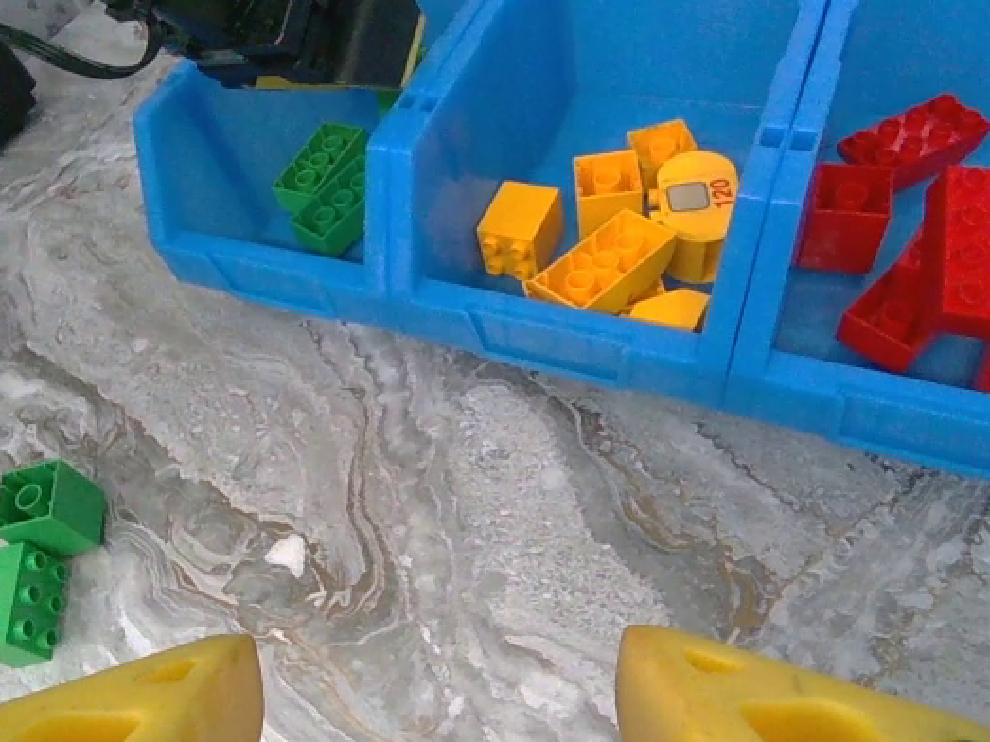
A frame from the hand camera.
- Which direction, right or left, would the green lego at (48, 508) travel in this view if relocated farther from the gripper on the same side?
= left
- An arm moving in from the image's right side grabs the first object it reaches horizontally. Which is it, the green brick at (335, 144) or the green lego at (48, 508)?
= the green brick
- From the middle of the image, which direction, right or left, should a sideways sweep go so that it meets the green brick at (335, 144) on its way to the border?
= left
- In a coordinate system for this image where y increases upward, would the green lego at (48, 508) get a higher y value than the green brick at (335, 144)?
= no
